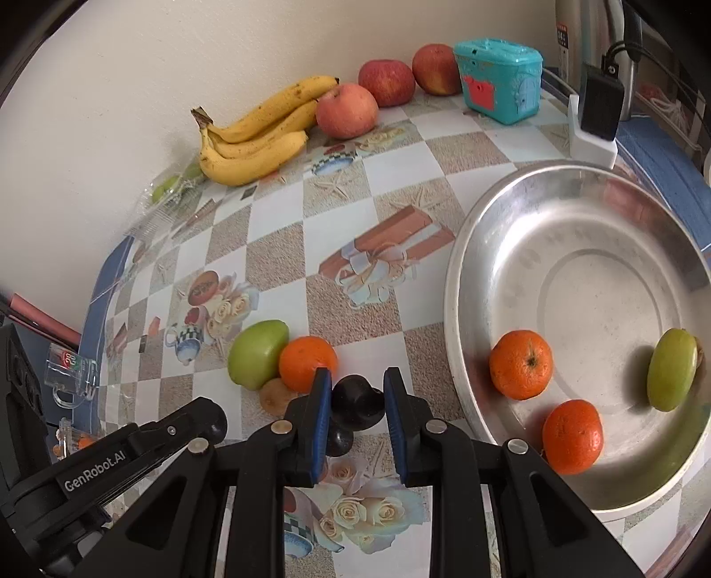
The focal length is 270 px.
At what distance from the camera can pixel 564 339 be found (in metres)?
0.130

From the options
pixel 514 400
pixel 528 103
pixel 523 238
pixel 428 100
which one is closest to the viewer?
pixel 514 400

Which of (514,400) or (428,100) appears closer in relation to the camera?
(514,400)

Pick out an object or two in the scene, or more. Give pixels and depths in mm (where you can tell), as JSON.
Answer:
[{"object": "green fruit", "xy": [672, 369]}, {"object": "small brown fruit", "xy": [273, 395], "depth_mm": 162}, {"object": "tray", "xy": [462, 276], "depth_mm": 140}]

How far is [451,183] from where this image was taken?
0.657 feet

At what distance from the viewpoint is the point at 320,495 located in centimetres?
14.5

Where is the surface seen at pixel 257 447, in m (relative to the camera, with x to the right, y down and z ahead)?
(-0.027, 0.040, 0.066)

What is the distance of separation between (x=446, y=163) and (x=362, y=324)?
16.2cm

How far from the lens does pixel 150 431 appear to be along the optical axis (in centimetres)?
9.7

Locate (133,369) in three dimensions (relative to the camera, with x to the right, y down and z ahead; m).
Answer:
(-0.299, 0.086, 0.272)

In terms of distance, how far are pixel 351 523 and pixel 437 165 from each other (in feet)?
0.937

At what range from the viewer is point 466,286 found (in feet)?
0.465

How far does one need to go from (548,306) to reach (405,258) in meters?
0.105

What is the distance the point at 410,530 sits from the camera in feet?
0.388

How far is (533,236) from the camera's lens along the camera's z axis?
15.9cm

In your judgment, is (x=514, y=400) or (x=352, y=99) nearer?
(x=514, y=400)

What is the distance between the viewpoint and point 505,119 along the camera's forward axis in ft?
0.667

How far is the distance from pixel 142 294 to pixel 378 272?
1.181 ft
